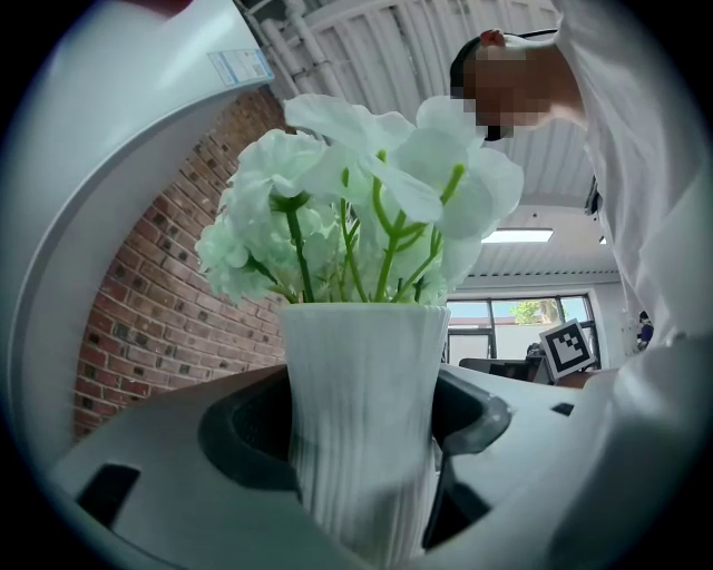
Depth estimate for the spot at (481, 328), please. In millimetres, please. 2866 mm.
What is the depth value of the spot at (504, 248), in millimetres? 2339 mm.
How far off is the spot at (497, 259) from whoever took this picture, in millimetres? 2582 mm.
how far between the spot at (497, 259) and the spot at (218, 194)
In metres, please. 3.781 m.
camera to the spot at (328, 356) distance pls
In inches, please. 2.6 in.
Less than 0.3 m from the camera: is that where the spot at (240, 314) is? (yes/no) No.
